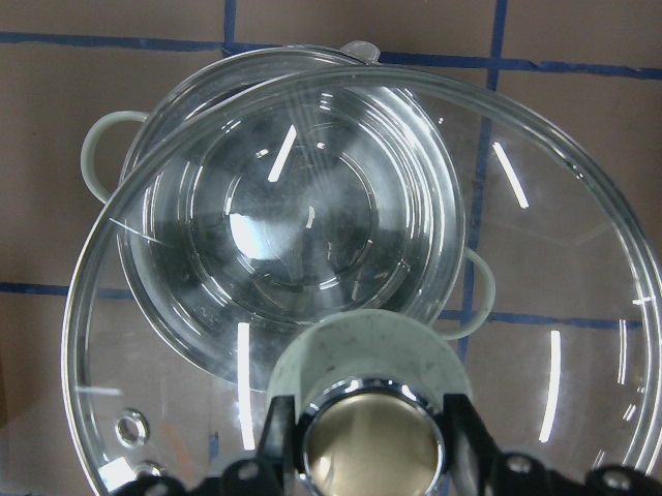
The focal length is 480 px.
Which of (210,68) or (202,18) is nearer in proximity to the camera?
(210,68)

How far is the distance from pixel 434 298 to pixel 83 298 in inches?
8.06

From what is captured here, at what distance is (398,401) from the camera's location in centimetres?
13.5

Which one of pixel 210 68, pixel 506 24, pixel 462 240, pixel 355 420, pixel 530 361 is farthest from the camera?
pixel 530 361

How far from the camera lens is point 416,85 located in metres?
0.19

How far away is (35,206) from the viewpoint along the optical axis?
46.0 centimetres

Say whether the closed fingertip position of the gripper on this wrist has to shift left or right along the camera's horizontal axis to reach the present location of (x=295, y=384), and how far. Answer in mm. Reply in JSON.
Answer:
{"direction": "left", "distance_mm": 24}

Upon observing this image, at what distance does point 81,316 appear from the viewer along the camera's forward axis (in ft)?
0.66

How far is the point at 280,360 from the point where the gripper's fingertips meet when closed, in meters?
0.04

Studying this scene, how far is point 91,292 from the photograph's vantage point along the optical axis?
0.659ft

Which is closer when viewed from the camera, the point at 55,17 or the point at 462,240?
the point at 462,240

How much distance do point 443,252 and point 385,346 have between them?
6.43 inches

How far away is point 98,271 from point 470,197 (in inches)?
13.41

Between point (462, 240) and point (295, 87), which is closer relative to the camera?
point (295, 87)

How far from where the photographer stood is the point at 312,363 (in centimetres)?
15.5

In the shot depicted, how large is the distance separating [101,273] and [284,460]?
12.6cm

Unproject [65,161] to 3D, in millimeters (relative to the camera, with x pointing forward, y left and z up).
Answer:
(452, 258, 79)

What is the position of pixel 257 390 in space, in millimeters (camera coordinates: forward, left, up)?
(291, 49, -88)

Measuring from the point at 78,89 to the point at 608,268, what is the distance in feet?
1.74

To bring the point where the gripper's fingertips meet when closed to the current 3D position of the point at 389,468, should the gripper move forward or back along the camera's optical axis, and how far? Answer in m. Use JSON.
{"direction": "back", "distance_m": 0.027}

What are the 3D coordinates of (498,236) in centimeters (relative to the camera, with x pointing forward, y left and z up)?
(45.7, -15.4, 0.8)

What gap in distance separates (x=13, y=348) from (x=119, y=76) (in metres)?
0.29

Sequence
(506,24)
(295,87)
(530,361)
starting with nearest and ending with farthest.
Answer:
(295,87)
(506,24)
(530,361)

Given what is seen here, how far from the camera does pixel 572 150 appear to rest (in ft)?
0.62

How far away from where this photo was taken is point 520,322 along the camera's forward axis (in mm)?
471

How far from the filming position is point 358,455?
13.3 centimetres

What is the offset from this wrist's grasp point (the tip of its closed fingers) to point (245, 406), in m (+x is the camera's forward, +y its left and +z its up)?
(0.124, 0.065, -0.036)
